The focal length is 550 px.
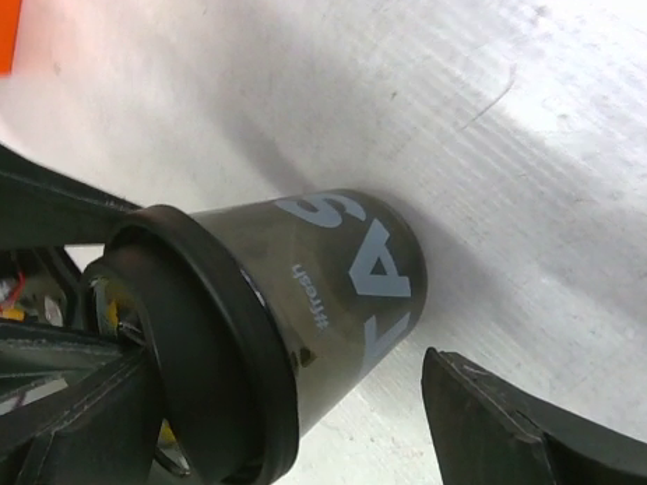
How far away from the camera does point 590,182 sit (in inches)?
6.52

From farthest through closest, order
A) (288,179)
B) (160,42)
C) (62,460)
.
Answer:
(160,42), (288,179), (62,460)

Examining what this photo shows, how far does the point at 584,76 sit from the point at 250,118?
13.9 centimetres

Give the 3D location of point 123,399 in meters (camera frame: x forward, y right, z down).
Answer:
(0.110, -0.041, 0.032)

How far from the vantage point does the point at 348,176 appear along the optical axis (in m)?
0.223

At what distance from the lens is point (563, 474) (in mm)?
73

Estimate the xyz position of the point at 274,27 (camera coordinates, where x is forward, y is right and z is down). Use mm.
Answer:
(226, -20, -87)

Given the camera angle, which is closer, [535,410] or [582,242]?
[535,410]

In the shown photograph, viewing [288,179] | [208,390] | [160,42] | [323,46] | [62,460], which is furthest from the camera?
[160,42]

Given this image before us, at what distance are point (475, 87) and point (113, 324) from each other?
0.439 feet

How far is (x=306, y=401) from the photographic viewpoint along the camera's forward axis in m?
0.146

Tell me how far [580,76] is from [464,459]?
0.112 m

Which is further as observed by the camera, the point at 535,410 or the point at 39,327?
the point at 39,327

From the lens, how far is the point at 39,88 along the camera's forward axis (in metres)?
0.369

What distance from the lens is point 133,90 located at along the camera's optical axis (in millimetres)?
301

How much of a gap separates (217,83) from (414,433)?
182 millimetres

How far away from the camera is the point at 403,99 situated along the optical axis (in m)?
0.198

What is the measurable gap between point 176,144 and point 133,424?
0.199 metres

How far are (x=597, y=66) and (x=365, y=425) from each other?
0.585 feet

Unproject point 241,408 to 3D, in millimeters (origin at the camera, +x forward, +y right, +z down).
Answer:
(135, -21, 42)

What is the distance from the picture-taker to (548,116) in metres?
0.168

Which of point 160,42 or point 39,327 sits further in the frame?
point 160,42

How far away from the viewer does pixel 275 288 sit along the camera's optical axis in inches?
5.66
